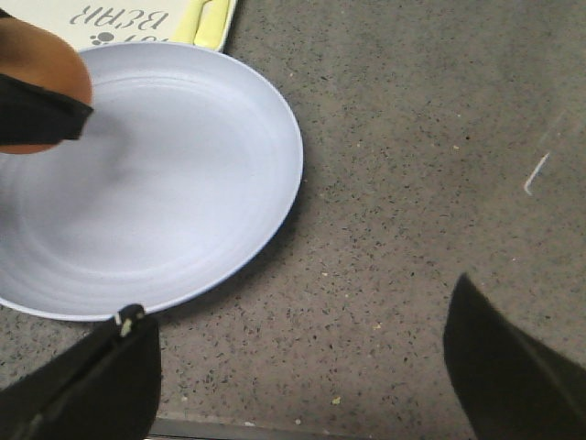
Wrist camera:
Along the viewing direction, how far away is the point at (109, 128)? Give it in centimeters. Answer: roughly 34.0 cm
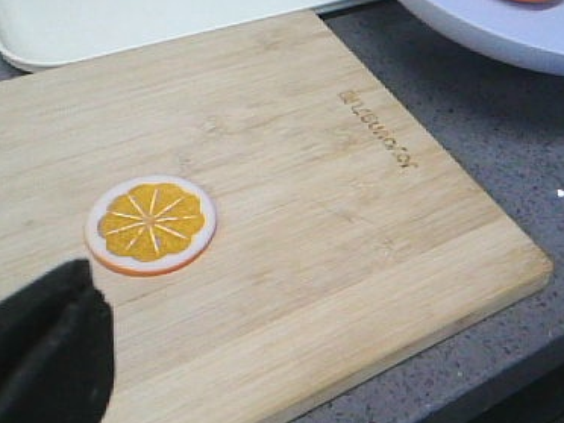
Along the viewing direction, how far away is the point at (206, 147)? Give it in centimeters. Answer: roughly 38.7 cm
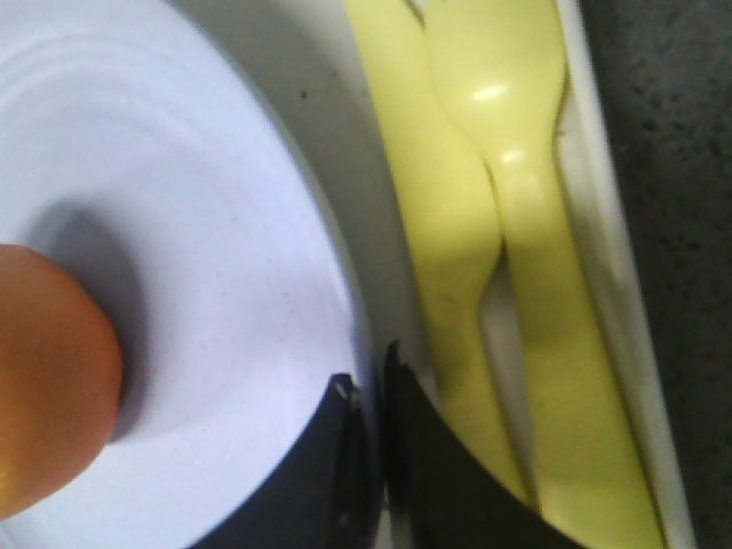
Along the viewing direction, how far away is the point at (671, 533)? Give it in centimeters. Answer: roughly 10.3 cm
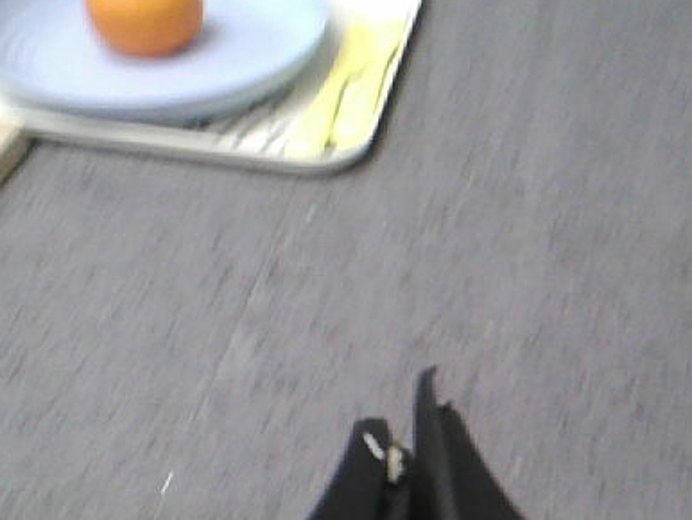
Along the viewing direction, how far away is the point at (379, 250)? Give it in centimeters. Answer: roughly 44.3 cm
